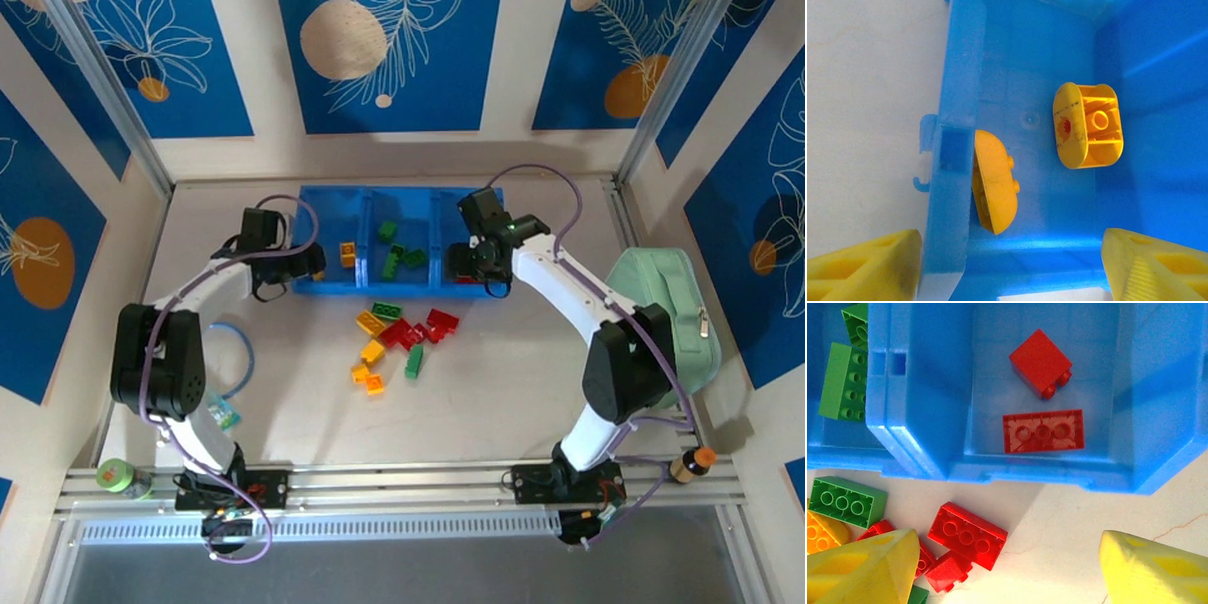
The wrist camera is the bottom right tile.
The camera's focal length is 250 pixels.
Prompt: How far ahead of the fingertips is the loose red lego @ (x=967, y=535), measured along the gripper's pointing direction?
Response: 3.5 inches along the approach axis.

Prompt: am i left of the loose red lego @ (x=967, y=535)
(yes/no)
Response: no

